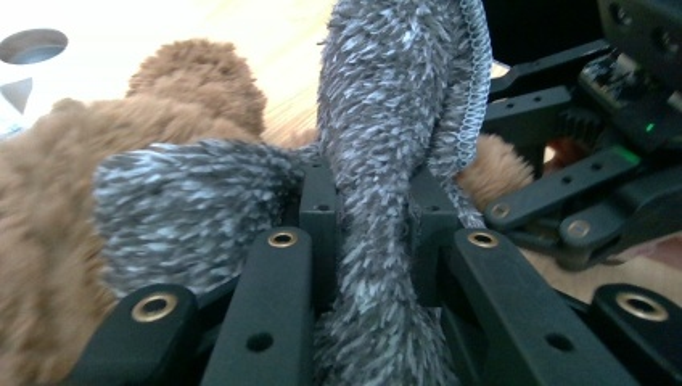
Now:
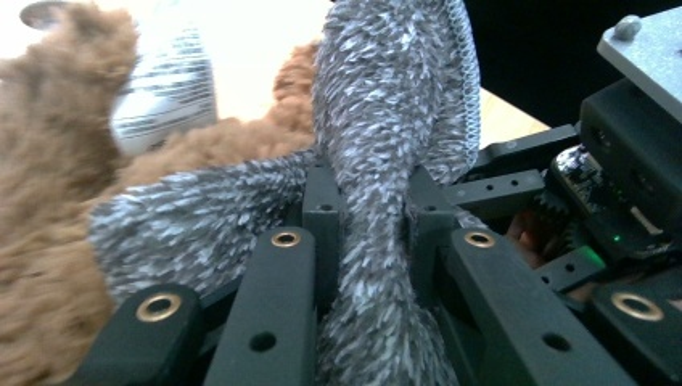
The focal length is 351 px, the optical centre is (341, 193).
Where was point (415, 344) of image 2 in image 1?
moved
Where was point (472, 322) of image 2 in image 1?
on the gripper
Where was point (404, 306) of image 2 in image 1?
moved
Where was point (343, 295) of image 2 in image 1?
moved
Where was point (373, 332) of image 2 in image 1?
moved
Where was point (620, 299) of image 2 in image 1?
on the gripper
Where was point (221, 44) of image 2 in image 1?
hidden
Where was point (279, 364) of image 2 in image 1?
on the gripper
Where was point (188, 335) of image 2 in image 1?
on the gripper
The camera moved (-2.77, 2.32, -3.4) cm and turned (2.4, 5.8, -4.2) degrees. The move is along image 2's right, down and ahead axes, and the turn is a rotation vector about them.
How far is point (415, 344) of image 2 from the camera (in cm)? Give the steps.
Same point in image 1: it moved, so can't triangulate
Estimated depth: about 8.1 cm
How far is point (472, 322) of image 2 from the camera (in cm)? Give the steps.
Same point in image 1: it moves with the camera, so can't triangulate
Estimated depth: about 7.0 cm
